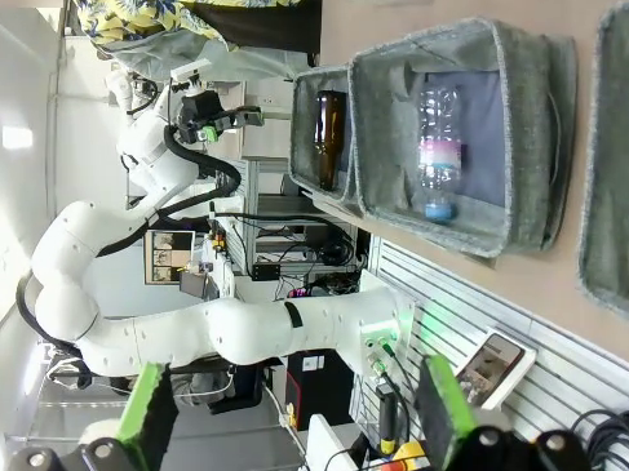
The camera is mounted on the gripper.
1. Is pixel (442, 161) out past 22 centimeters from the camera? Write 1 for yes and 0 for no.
1
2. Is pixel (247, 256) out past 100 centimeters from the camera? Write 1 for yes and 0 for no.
1
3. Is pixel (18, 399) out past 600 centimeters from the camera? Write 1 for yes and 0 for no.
0
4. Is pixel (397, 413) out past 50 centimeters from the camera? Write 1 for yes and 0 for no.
1
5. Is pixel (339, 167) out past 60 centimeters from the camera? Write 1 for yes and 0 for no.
1
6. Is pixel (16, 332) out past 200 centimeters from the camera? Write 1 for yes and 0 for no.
1
